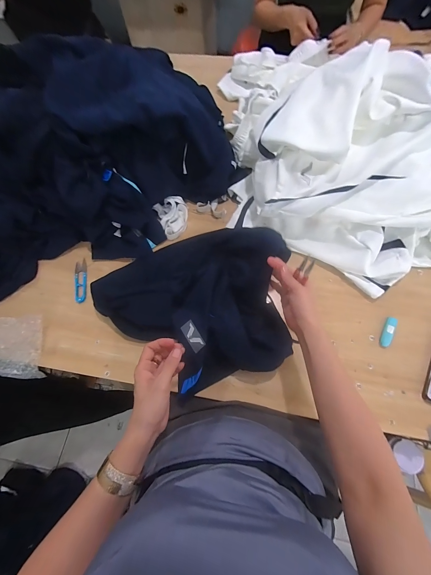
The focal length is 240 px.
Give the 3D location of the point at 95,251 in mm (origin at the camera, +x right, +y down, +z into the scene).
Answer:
(-306, -93, 610)

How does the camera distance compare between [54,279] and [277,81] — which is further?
[277,81]

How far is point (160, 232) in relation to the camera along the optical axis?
613mm

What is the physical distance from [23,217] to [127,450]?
0.574 metres

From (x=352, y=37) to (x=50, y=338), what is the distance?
3.882ft

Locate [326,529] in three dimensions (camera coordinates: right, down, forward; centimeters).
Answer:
(15.2, 33.2, 32.6)

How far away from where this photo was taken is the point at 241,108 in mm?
736

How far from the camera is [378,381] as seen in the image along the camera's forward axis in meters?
0.477

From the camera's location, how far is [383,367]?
488 mm

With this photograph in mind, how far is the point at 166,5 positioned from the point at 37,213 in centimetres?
185.5

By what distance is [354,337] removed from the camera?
51.0 centimetres

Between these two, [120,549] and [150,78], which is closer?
[120,549]

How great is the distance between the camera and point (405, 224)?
0.495 metres

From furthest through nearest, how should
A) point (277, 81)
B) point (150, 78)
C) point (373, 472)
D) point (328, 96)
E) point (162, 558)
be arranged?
point (277, 81) → point (150, 78) → point (328, 96) → point (373, 472) → point (162, 558)

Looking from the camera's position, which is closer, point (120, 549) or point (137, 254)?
point (120, 549)

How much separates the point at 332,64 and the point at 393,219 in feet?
1.229

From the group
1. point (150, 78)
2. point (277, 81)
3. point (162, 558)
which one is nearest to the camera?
point (162, 558)

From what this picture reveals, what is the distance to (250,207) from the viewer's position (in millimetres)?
623

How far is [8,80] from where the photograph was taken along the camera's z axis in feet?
1.585

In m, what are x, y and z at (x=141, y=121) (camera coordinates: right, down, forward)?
(-0.159, -0.357, 0.512)

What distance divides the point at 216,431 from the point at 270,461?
8.7cm

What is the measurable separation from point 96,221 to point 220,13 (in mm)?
2015

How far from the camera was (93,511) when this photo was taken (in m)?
0.276
